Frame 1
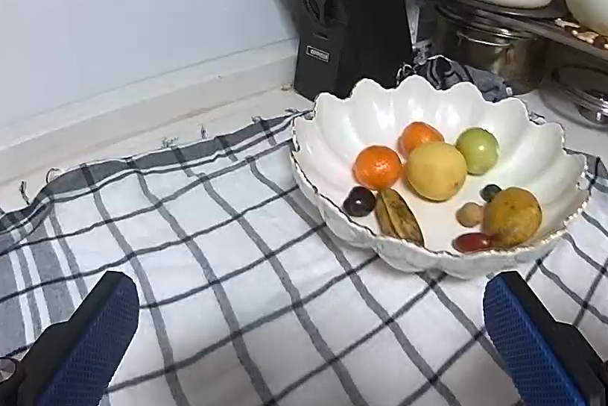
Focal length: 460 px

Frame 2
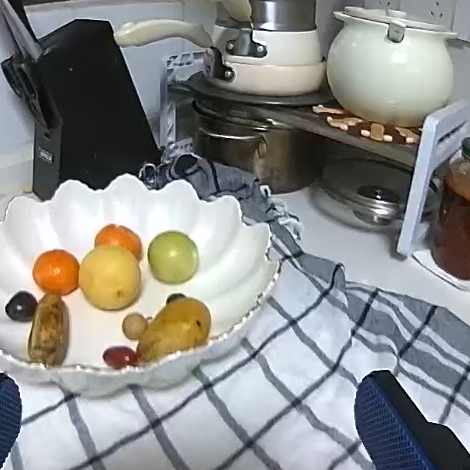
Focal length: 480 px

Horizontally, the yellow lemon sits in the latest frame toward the left.
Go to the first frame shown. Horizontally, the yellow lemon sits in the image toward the right.
